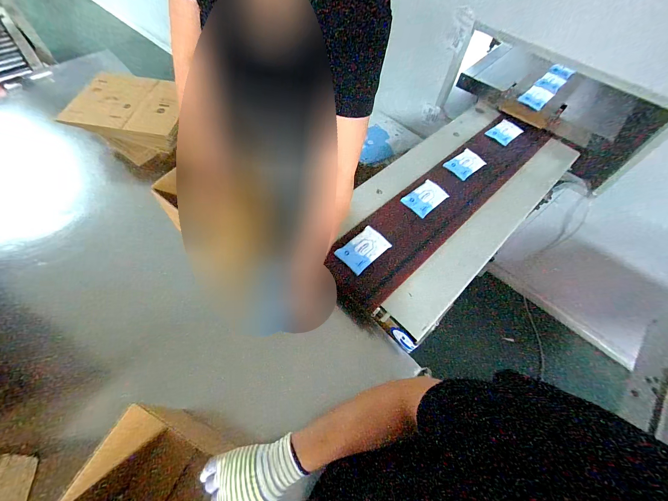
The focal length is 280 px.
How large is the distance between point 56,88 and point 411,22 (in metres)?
1.986

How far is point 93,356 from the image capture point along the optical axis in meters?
0.990

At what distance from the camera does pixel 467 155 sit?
1.137 metres

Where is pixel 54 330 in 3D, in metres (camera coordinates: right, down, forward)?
(-0.908, 0.259, 0.923)

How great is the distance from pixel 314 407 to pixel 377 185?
2.368 feet

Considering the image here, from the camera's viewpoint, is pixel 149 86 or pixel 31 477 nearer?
pixel 31 477

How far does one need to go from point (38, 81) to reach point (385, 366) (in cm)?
229.6

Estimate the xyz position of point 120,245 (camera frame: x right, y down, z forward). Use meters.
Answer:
(-0.804, -0.019, 1.067)

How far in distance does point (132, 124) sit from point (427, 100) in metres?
1.442

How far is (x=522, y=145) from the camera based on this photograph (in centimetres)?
128.2

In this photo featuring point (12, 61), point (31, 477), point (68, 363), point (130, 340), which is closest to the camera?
point (31, 477)

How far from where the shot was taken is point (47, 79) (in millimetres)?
1577

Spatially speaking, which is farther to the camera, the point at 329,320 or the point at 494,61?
the point at 494,61

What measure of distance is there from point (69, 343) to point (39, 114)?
1504mm

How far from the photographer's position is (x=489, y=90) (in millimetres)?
1459

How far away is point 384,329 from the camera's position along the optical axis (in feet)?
2.513

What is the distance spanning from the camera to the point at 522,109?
1.436 m

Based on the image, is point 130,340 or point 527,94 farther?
point 527,94

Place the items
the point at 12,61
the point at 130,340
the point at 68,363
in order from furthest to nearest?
the point at 12,61, the point at 130,340, the point at 68,363

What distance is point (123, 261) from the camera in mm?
1068

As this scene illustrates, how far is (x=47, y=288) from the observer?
2.980ft

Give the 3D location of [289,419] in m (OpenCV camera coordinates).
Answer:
(-0.126, 0.472, 0.793)

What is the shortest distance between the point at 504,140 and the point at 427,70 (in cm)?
57.9
